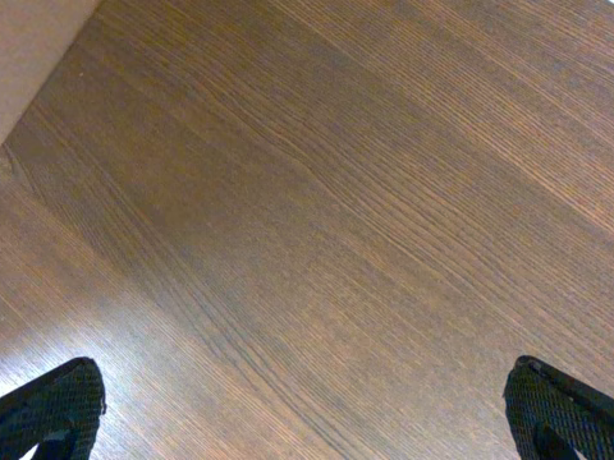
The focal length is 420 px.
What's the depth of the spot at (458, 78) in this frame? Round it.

Its depth is about 35 centimeters.

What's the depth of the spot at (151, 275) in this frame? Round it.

Its depth is about 38 centimeters.

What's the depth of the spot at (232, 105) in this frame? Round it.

Its depth is about 38 centimeters.

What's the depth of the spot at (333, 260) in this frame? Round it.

Its depth is about 35 centimeters.

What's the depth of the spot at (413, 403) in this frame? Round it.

Its depth is about 33 centimeters.

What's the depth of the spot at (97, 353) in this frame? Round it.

Its depth is about 39 centimeters.

